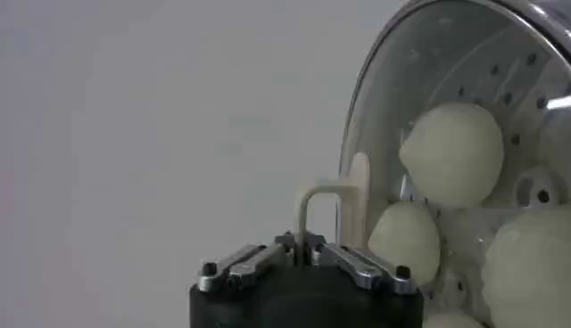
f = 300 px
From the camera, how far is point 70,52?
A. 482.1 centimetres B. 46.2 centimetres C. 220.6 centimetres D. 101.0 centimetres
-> B. 46.2 centimetres
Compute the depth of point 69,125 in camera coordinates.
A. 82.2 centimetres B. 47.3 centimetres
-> B. 47.3 centimetres
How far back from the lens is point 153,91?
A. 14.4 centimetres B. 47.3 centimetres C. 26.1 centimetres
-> B. 47.3 centimetres
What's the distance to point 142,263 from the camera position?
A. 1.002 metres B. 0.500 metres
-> B. 0.500 metres
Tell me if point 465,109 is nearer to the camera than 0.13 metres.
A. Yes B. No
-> B. No
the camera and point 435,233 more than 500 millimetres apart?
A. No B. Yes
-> A. No
